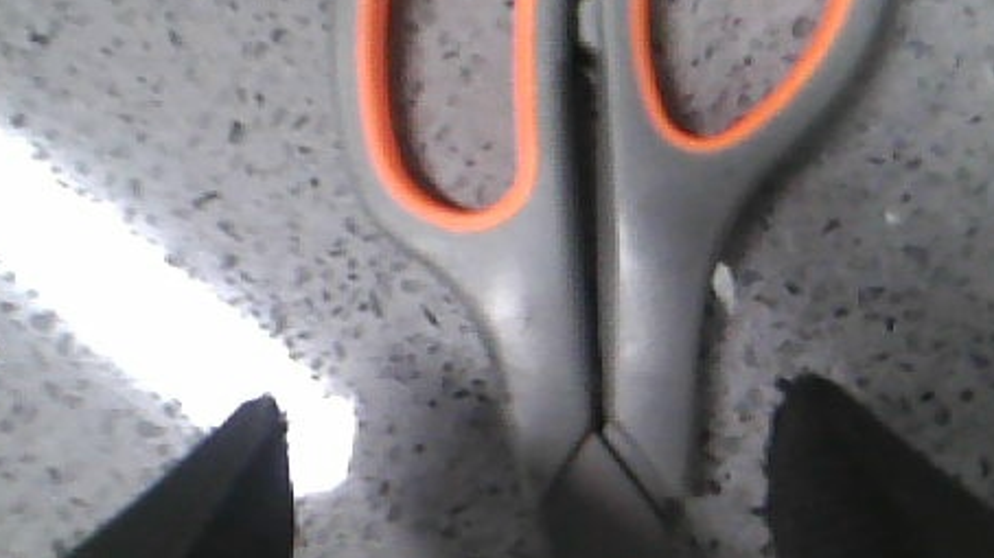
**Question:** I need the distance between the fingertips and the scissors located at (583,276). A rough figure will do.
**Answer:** 35 millimeters.

